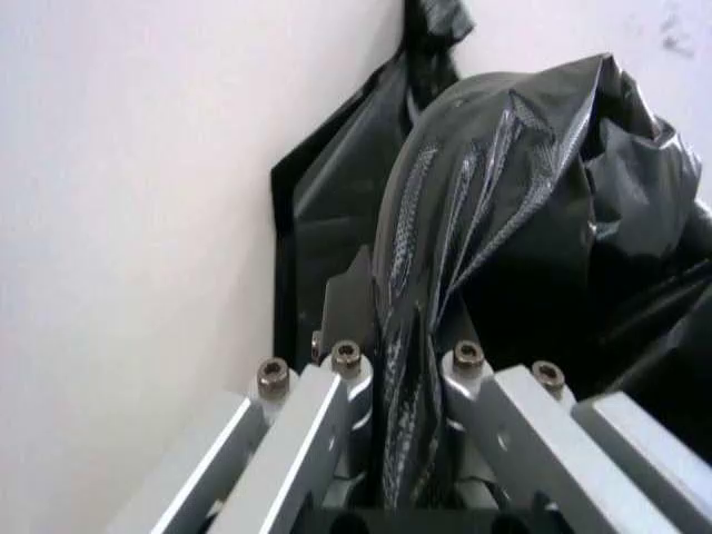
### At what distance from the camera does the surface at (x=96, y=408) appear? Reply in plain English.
In this image, the depth of the surface at (x=96, y=408) is roughly 29.9 cm.

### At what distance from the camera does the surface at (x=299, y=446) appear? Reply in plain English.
In this image, the depth of the surface at (x=299, y=446) is roughly 6.7 cm.

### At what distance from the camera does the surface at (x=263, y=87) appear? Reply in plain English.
In this image, the depth of the surface at (x=263, y=87) is roughly 30.9 cm.

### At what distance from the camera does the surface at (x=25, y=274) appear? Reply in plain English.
In this image, the depth of the surface at (x=25, y=274) is roughly 25.8 cm.

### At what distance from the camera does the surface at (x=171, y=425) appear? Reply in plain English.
In this image, the depth of the surface at (x=171, y=425) is roughly 33.3 cm.

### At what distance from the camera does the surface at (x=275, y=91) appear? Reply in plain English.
In this image, the depth of the surface at (x=275, y=91) is roughly 31.4 cm.

